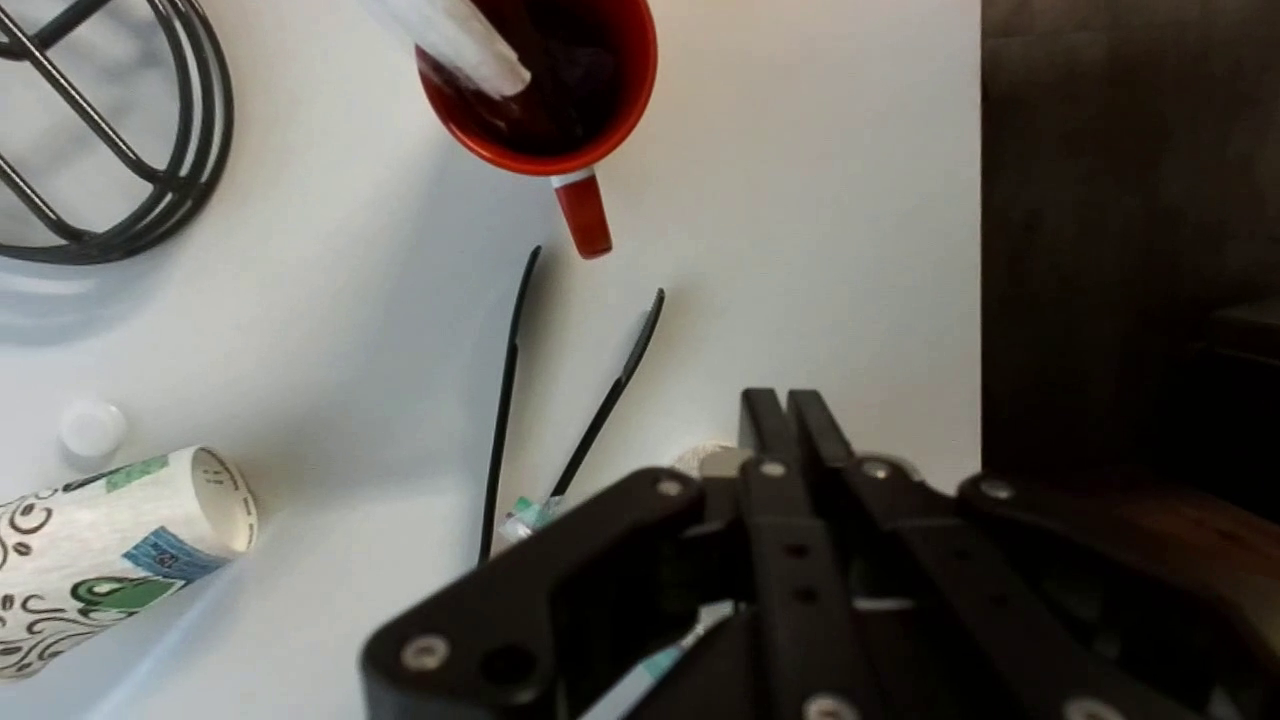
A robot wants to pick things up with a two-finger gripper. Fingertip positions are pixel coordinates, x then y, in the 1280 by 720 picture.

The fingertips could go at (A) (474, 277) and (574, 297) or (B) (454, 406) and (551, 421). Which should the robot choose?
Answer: B

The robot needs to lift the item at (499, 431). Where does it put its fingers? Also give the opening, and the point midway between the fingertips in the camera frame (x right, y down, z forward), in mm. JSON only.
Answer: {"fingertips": [[480, 394], [532, 403]], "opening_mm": 28, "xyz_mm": [-75, 19, 400]}

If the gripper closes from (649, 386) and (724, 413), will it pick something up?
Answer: No

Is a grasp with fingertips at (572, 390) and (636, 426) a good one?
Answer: Yes

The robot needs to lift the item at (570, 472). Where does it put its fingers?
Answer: [[587, 386], [632, 408]]

